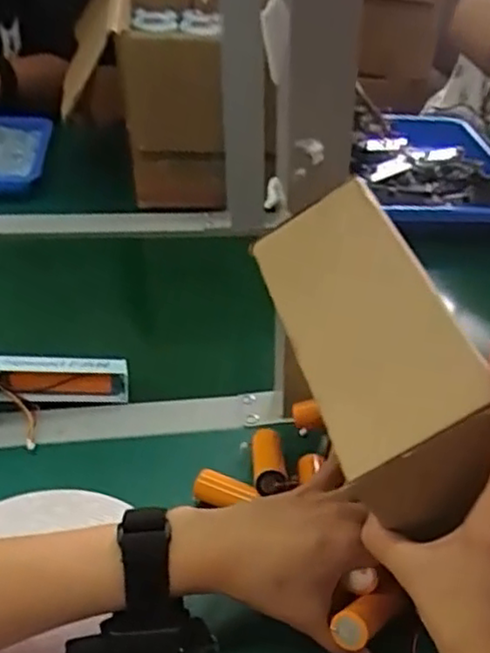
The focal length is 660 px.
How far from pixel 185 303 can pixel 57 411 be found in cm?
33.6

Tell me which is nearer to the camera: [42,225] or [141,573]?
[141,573]

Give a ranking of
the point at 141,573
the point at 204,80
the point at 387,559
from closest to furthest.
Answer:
the point at 387,559
the point at 141,573
the point at 204,80

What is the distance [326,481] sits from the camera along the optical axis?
1.214 feet

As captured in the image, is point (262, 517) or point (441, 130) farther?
point (441, 130)

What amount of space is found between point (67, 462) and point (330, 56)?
60.1cm

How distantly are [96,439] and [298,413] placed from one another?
0.151 meters

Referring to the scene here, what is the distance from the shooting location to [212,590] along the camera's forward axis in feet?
1.067

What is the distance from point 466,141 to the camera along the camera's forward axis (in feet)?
3.246

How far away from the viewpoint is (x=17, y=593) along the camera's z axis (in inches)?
12.54

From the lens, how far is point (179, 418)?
52.9 centimetres

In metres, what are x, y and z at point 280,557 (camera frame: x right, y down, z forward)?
(0.017, 0.117, 0.322)

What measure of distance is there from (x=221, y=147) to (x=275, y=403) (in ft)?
1.174

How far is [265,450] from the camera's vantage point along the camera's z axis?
47.7 centimetres

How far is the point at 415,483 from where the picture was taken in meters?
0.261

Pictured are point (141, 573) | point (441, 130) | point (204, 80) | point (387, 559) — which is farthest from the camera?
point (441, 130)

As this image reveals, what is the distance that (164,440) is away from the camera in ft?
1.648

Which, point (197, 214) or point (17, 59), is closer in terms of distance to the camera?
point (197, 214)

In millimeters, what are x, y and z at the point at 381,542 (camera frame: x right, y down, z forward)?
(60, 94, 274)

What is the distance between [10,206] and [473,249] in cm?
52.5

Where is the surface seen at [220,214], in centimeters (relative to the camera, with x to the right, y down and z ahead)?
(-2.2, -11.7, 83.4)

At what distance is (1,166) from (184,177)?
0.226 metres

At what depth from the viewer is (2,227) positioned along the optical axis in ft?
2.667
